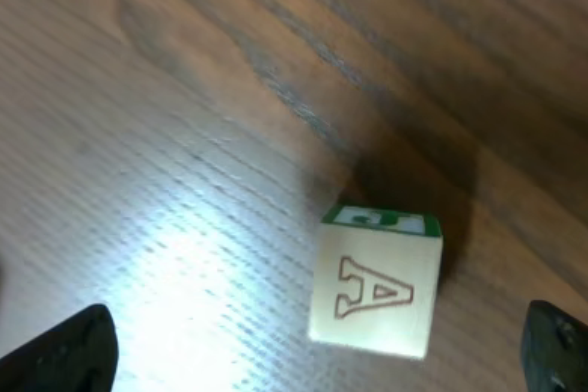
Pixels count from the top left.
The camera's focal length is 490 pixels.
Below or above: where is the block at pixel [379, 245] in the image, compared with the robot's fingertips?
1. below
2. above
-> 2
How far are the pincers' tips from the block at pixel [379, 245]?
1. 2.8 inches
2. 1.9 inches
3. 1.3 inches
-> 3
